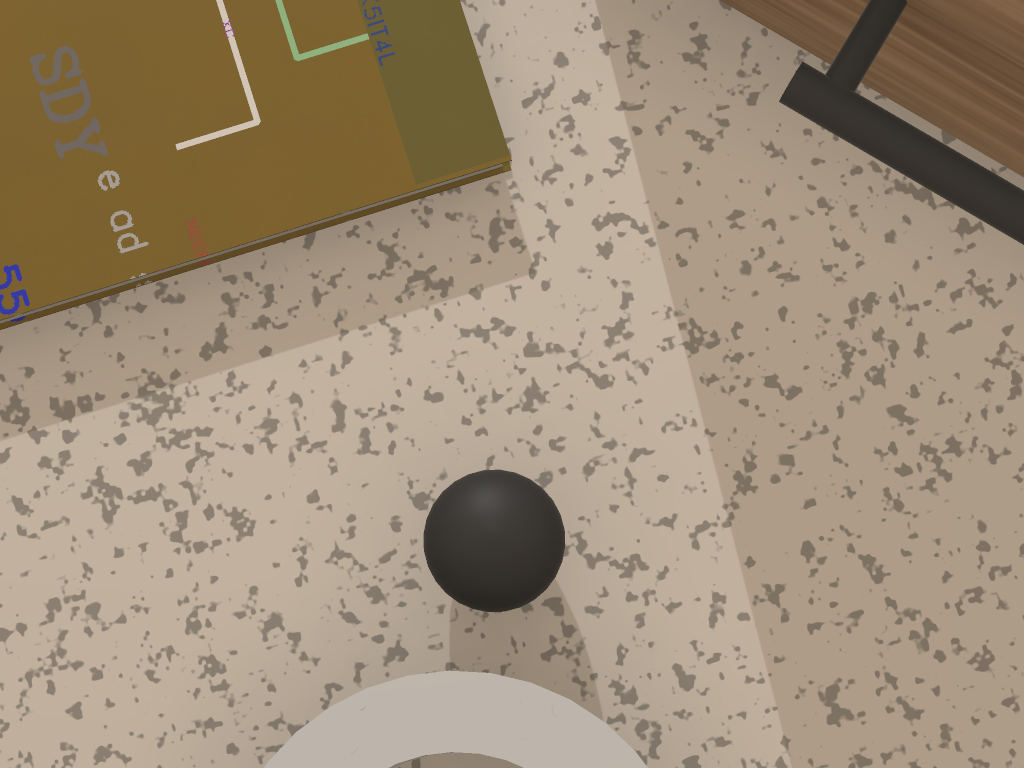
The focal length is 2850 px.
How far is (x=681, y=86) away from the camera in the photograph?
2.469ft

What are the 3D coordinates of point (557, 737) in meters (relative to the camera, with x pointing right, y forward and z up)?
(0.011, 0.683, -0.085)

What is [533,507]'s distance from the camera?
707 mm

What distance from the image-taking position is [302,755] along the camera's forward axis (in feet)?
2.237

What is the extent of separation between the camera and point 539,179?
74.9 centimetres

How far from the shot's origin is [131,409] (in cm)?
74.1

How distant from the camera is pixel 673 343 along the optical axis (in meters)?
0.744

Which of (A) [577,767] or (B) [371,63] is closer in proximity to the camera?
(A) [577,767]

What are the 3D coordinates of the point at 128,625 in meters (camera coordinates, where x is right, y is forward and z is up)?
(-0.099, 0.734, -0.062)

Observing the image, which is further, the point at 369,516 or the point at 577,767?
the point at 369,516

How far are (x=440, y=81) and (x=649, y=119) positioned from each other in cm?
5.7

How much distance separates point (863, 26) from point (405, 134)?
13.4 centimetres

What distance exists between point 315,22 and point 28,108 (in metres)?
0.077

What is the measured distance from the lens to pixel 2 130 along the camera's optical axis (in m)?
0.737

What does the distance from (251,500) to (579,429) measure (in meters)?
0.087

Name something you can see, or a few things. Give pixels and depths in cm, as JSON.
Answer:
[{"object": "ball", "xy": [494, 540], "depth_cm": 70.1}]

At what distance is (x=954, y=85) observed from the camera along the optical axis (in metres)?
0.703
